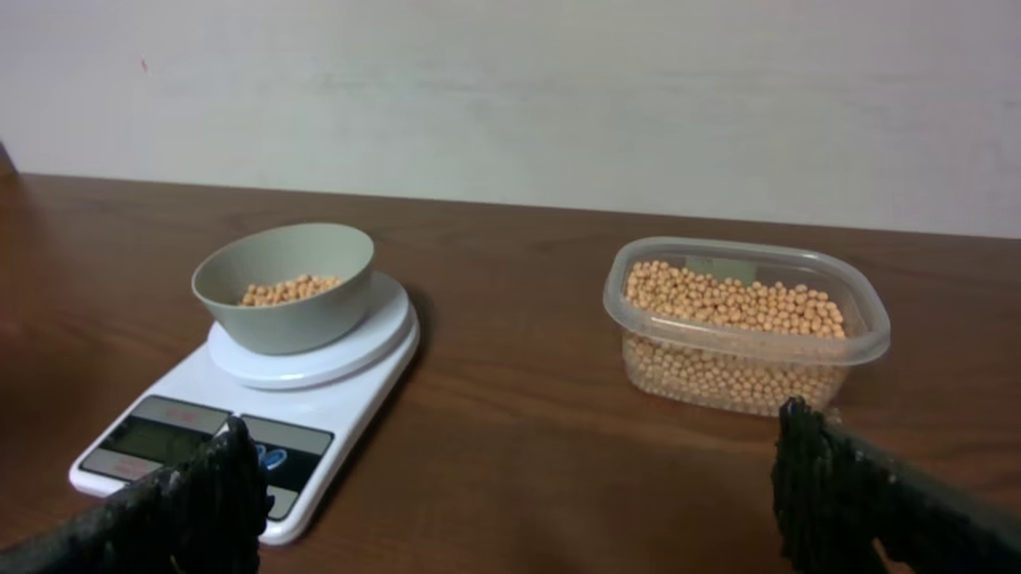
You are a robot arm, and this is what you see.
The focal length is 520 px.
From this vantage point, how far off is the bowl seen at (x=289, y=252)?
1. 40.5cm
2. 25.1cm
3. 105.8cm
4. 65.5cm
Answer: 1
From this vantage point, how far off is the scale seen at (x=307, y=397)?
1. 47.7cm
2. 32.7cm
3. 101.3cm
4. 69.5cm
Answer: 2
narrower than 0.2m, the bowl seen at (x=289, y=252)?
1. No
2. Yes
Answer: 2
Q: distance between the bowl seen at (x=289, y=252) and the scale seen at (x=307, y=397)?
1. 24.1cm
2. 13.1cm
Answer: 2
